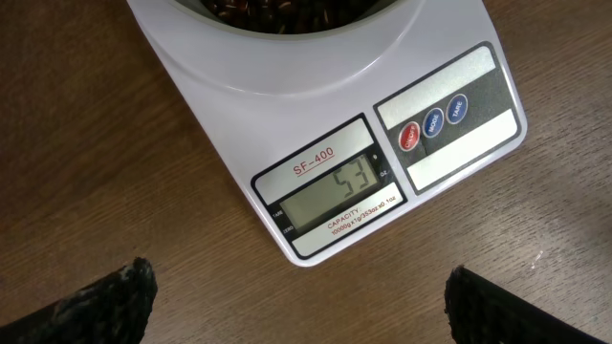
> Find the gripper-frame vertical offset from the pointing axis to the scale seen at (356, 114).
up by 2.9 cm
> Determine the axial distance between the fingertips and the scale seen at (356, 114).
8.4 cm
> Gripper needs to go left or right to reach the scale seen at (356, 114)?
right
